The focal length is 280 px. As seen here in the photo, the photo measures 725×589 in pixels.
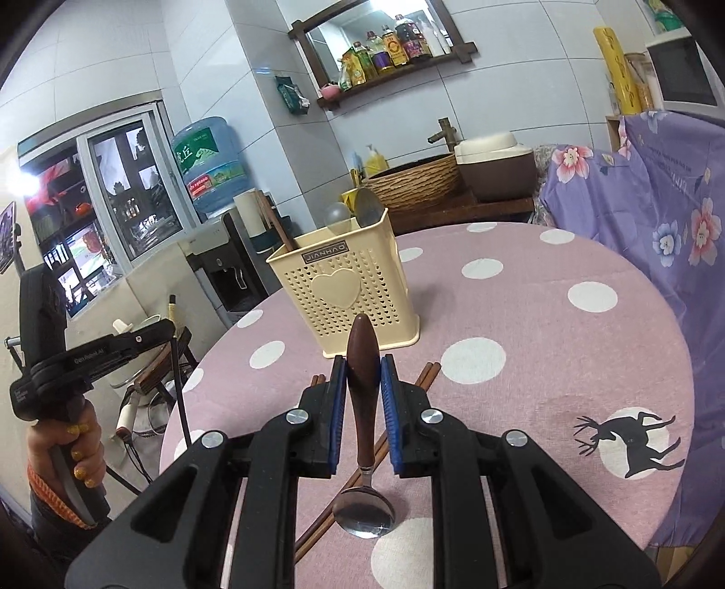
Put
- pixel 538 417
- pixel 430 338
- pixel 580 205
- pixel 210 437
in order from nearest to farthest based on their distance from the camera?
1. pixel 210 437
2. pixel 538 417
3. pixel 430 338
4. pixel 580 205

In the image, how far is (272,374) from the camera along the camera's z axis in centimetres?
37.9

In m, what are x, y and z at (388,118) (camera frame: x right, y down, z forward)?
(0.112, -0.783, 1.078)

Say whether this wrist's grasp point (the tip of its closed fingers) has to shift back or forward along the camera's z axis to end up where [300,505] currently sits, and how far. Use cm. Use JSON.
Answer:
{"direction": "forward", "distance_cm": 5.7}

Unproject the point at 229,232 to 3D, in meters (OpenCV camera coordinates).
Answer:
(-0.479, -0.215, 0.902)

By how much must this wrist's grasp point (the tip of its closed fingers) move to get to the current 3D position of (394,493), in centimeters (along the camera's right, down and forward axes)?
(2.3, 12.0, 4.6)

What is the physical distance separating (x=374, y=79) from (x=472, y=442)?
125.8cm

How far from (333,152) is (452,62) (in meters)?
0.70

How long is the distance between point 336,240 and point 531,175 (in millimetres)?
648

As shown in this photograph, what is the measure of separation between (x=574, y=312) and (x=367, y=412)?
0.28 meters

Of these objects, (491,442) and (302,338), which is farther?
(302,338)

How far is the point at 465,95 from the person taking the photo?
88.6 cm

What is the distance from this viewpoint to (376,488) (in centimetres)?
18.3

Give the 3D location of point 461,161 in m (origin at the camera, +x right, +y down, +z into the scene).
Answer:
(0.274, -0.368, 0.686)

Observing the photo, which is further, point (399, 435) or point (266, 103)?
point (266, 103)

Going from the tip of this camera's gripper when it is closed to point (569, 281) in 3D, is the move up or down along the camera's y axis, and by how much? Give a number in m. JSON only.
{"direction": "up", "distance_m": 0.052}

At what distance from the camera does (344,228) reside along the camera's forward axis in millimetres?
336

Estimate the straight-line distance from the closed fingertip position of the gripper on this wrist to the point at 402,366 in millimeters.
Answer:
185

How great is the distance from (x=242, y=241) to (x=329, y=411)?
0.99 meters

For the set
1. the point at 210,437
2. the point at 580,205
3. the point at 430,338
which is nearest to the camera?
the point at 210,437

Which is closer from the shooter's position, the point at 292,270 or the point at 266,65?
the point at 292,270

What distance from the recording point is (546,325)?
0.26 m

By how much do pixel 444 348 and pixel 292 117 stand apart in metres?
1.12

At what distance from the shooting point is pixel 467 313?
1.117 feet

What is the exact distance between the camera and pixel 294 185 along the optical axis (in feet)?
3.32

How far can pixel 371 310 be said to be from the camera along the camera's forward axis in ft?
1.05

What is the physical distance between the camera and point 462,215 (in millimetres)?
751
